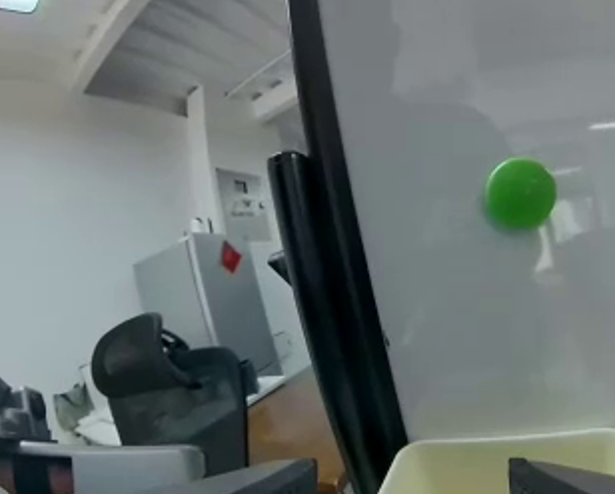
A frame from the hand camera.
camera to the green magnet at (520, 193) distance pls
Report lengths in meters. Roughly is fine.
0.11 meters, roughly.
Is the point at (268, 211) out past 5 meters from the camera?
no
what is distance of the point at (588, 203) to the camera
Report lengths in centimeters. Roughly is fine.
It's about 10 centimeters away.
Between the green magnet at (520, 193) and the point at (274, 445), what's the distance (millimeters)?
~802 millimeters
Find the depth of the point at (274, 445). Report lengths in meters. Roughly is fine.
0.69 meters or so.
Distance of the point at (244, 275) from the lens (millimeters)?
The depth is 2208 millimeters.
